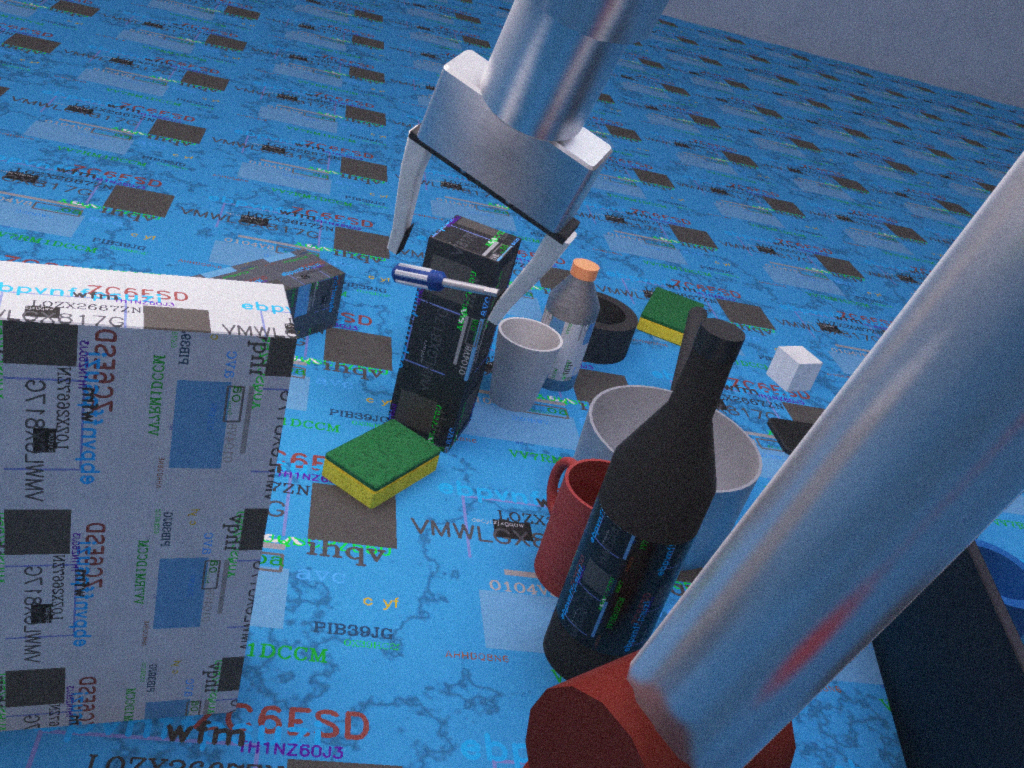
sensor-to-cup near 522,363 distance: 102 cm
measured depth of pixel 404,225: 66 cm
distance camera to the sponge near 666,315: 133 cm
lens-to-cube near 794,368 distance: 126 cm
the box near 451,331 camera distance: 90 cm
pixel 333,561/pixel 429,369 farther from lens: pixel 429,369
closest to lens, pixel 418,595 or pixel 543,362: pixel 418,595
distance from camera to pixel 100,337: 47 cm
